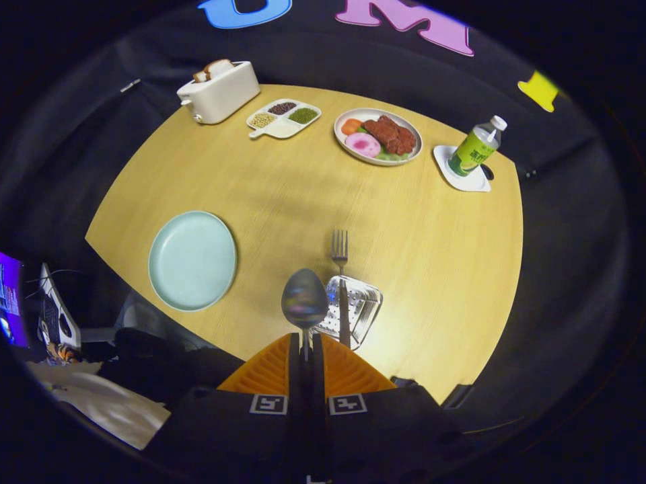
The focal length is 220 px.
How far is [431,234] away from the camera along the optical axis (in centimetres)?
38.4

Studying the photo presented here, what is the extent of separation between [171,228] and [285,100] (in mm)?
493

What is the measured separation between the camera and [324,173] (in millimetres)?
424

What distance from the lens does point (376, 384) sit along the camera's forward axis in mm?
77

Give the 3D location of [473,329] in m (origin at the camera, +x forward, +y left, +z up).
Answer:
(0.326, -0.301, -0.192)

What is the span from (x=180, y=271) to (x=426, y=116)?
2.665 feet

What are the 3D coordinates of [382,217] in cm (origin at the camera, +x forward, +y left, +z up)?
(39.5, -11.0, 5.2)

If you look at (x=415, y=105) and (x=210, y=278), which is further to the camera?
(x=415, y=105)

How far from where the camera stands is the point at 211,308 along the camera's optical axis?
0.346m

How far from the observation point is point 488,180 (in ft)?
1.381

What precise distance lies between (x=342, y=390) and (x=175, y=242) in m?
0.436

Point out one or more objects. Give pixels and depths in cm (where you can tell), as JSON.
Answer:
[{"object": "fork", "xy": [340, 260], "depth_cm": 36.9}, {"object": "spoon", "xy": [304, 300]}, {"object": "cutlery holder", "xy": [359, 310], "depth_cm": 33.4}]

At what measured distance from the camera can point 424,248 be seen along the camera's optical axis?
0.376 m

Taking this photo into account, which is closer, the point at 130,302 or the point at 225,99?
the point at 225,99

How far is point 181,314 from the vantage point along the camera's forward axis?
0.340 metres

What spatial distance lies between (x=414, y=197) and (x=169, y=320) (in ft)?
3.935

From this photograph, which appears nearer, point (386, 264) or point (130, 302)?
point (386, 264)

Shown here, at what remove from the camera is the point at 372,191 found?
0.412m
